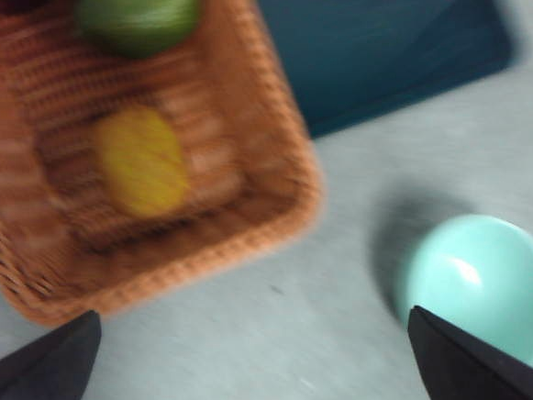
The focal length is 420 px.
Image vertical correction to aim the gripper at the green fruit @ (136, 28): Up.
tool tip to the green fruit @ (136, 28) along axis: 18.3 cm.
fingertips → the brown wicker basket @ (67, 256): 19.1 cm.
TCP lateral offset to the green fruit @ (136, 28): Left 7.6 cm.
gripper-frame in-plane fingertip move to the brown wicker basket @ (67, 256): Left 12.3 cm; down 4.5 cm.
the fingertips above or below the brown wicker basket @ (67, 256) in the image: Below.
